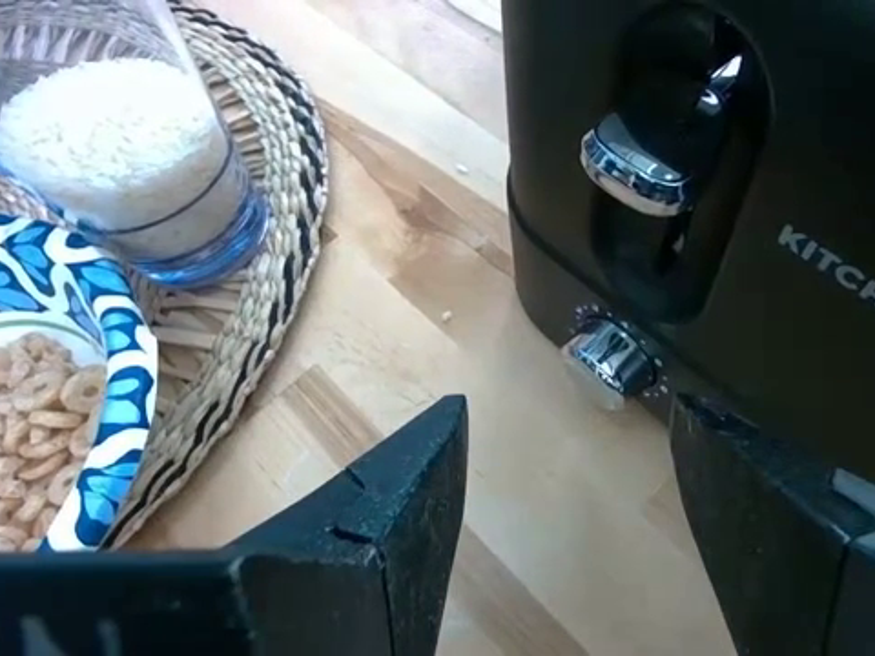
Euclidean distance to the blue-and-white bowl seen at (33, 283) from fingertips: 8.8 in
